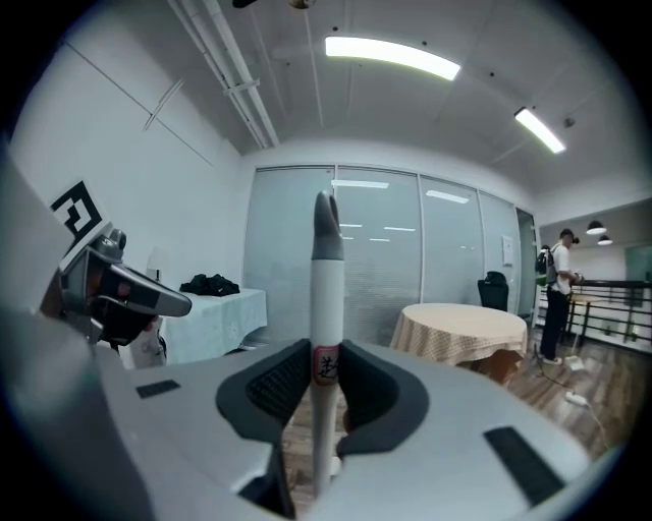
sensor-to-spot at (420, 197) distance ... 170 cm
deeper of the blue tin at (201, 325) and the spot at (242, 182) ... not in this picture
